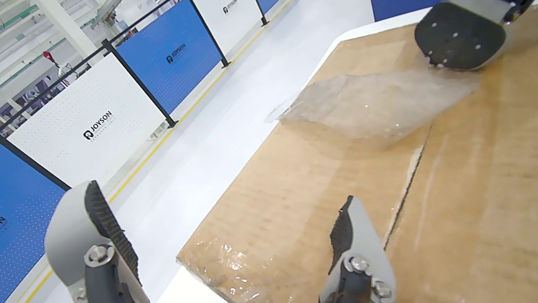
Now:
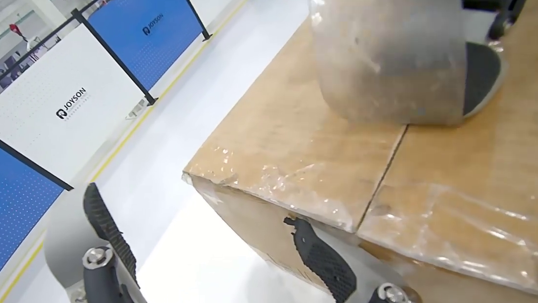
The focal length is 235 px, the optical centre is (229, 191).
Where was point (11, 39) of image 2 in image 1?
[44, 64]
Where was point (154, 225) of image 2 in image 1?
[171, 244]
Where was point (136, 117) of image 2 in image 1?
[157, 138]
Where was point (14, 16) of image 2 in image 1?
[47, 43]
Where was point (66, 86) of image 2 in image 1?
[94, 110]
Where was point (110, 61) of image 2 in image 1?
[135, 87]
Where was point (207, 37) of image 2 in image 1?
[226, 64]
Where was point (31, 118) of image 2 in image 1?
[59, 138]
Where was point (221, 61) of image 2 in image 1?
[239, 86]
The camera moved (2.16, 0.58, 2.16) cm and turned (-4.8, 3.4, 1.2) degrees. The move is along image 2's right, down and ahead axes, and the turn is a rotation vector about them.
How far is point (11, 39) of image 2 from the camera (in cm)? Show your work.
Match in image 1: (44, 64)
Lens distortion: too large to triangulate
Estimated depth: about 613.8 cm
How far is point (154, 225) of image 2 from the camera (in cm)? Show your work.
Match in image 1: (171, 244)
Lens distortion: small
Without the rotation = (171, 244) rotated by (4.8, -3.4, -1.2) degrees = (158, 226)
Disparity in x = 158 - 154 = 4 px, too small to triangulate
Estimated depth: about 153.8 cm
